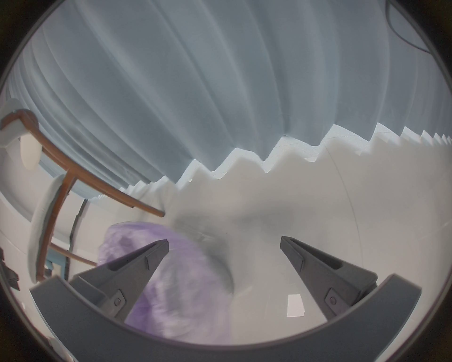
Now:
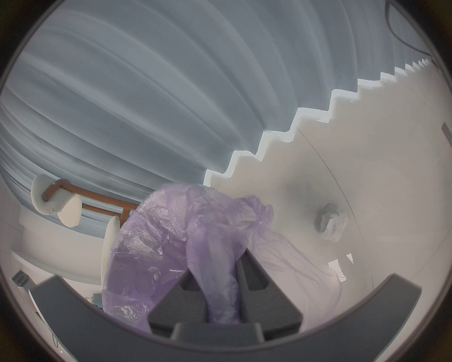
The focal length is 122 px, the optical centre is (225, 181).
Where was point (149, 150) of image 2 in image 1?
[126, 105]
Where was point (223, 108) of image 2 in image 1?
[243, 73]
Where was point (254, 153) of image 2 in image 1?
[263, 158]
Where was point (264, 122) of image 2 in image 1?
[289, 125]
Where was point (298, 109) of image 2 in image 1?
[333, 126]
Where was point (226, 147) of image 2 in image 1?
[228, 139]
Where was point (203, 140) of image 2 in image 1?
[199, 115]
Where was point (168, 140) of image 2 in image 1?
[149, 96]
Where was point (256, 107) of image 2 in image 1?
[288, 97]
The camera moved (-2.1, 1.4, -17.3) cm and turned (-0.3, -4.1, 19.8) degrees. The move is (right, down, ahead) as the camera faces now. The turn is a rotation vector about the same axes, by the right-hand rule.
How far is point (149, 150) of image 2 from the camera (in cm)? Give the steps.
Same point in image 1: (126, 105)
Lens distortion: too large to triangulate
Estimated depth ~ 47.2 cm
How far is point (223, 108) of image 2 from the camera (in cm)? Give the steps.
Same point in image 1: (243, 73)
Lens distortion: too large to triangulate
Estimated depth ~ 38.1 cm
